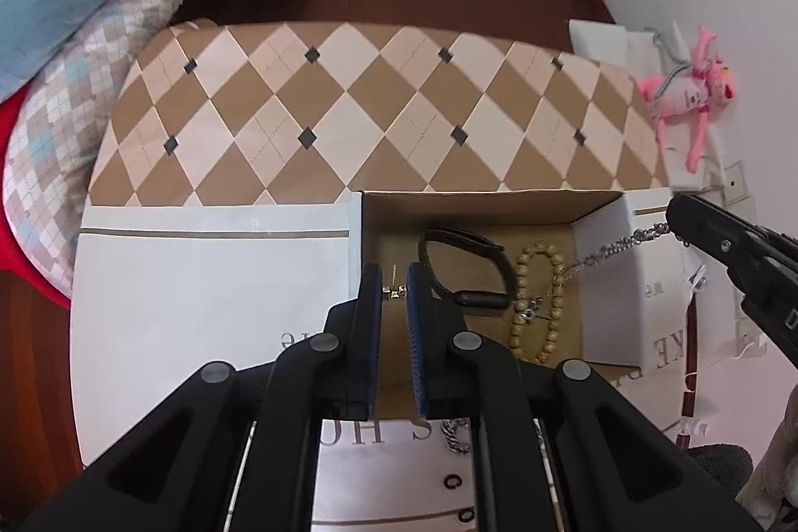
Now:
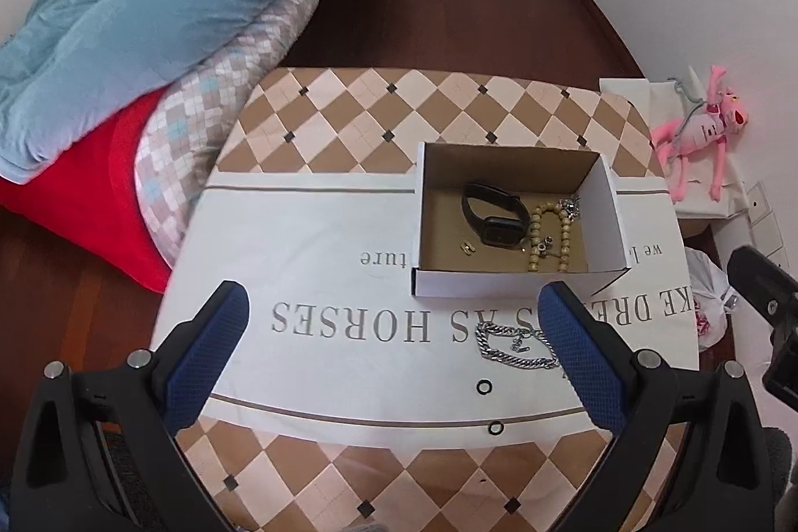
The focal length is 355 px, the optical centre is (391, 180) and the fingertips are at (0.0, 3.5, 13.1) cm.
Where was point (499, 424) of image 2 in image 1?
[469, 511]
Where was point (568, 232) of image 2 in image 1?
[562, 287]
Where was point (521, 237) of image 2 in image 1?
[503, 309]
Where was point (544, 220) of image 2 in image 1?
[533, 268]
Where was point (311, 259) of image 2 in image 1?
[216, 341]
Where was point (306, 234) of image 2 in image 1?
[204, 304]
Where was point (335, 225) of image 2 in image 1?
[240, 289]
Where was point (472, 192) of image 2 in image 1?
[433, 237]
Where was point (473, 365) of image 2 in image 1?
[440, 462]
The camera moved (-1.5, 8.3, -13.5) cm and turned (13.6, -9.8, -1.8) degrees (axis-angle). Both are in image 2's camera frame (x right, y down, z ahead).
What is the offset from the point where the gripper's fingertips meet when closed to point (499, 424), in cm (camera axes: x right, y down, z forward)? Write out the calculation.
Match in image 1: (469, 511)
Lens distortion: too large to triangulate
Depth by eye ≈ 23.4 cm
Right of the camera ≈ 9.0 cm
Down from the camera ≈ 20.3 cm
Offset = (right, down, depth) - fingertips = (9.0, 20.3, 23.4) - (0.0, 3.5, 13.1) = (9.0, 16.8, 10.3) cm
Would closing now pinch that exact spot? no
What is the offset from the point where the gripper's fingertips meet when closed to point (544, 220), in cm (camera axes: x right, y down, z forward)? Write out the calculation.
Match in image 1: (533, 268)
Lens distortion: small
Corrected for the turn = (533, 268) rotated by (-13.6, 9.8, 1.8) degrees = (624, 386)
Parallax in y = 386 - 220 = 166 px
Pixels from centre = 386 - 180 = 206 px
Depth = (focal length × move down - pixels from centre × move ahead) / parallax = (355 × 8.3 - 206 × (-13.5)) / 166 = (2946.5 - (-2781)) / 166 = 5727.5 / 166 = 34.5 cm
Right of the camera ≈ 16.1 cm
Down from the camera ≈ 4.1 cm
Offset = (right, down, depth) - fingertips = (16.1, 4.1, 34.5) - (0.0, 3.5, 13.1) = (16.1, 0.6, 21.4) cm
Would closing now pinch that exact spot? no
